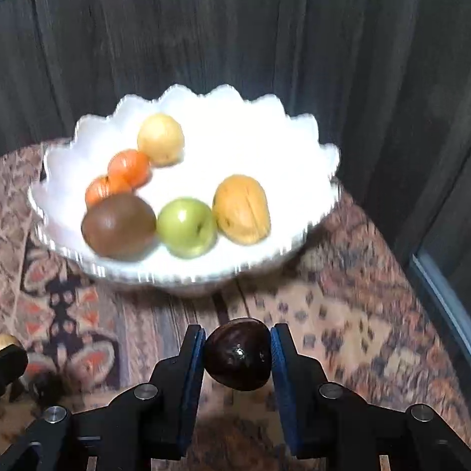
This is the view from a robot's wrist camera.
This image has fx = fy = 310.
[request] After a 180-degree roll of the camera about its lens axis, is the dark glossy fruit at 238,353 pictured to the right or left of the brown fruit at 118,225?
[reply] left
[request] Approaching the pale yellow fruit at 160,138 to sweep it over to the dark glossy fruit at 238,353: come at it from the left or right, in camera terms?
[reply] left
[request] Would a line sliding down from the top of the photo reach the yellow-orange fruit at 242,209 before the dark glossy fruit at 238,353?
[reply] yes
